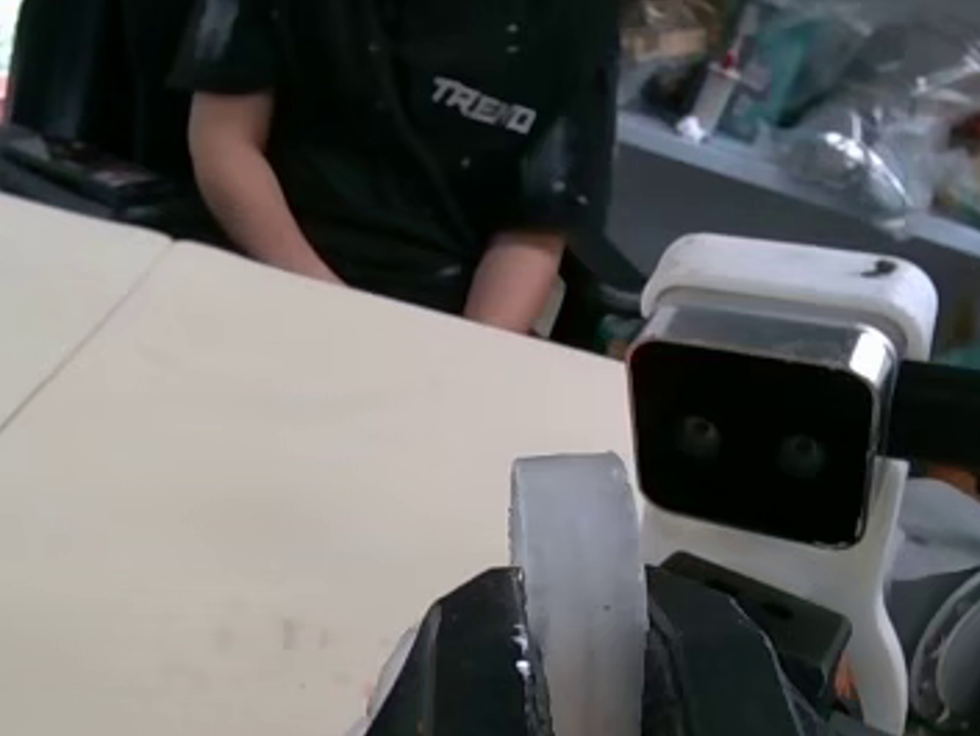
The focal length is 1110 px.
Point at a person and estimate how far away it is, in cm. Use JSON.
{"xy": [403, 73], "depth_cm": 101.8}
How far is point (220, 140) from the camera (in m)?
1.04
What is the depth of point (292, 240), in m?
1.04
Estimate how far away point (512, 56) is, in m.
1.02
